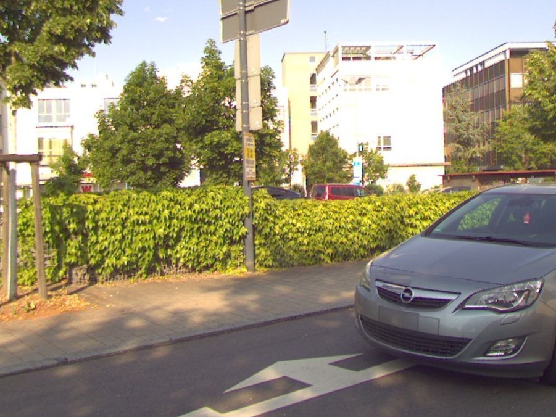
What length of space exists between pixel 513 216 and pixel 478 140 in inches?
2862

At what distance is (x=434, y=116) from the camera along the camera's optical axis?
74238mm

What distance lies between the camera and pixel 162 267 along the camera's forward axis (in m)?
8.60

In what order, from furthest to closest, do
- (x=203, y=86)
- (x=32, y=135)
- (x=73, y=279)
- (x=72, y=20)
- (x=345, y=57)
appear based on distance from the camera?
(x=345, y=57) → (x=32, y=135) → (x=203, y=86) → (x=73, y=279) → (x=72, y=20)

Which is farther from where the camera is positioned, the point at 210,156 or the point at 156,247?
the point at 210,156

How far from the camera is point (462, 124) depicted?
7465cm

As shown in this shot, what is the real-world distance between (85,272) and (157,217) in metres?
1.17

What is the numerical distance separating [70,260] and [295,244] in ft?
11.9

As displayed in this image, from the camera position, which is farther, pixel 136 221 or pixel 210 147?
pixel 210 147

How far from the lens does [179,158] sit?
2543 centimetres

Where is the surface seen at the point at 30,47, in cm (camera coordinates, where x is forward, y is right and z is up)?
(631, -260, 162)

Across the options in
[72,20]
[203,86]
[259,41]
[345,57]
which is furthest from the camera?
[345,57]

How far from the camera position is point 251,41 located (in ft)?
30.3

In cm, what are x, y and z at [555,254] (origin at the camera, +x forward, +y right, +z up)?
(465, 208, -33)

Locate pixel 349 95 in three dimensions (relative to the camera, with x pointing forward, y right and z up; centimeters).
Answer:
(7338, 862, 1312)

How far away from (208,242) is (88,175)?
31477mm

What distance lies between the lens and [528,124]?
15.2 metres

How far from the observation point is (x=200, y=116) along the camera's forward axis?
58.6 ft

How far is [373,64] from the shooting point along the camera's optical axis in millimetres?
73553

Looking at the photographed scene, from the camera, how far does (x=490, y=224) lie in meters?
6.42

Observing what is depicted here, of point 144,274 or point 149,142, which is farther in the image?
point 149,142

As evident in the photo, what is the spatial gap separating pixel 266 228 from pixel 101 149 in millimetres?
17433

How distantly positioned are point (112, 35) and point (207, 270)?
3.57m
